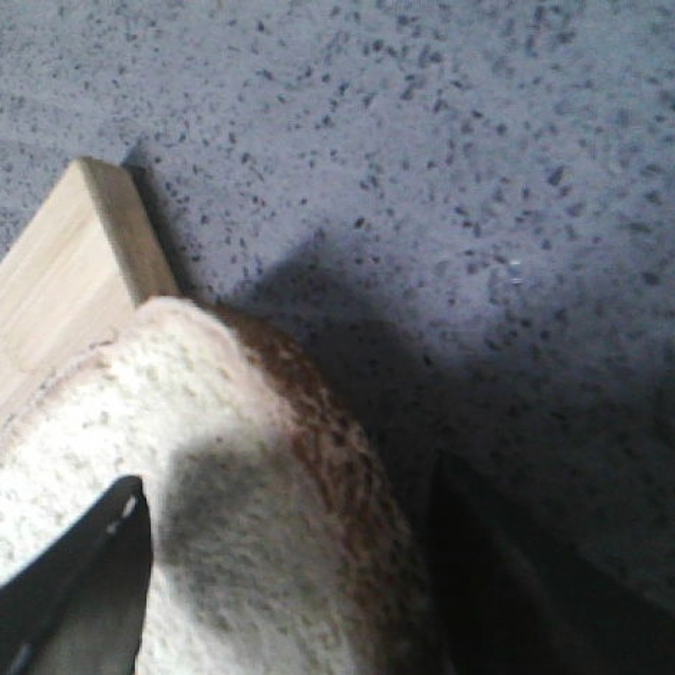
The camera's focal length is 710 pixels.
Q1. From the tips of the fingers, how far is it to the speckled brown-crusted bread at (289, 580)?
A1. 10mm.

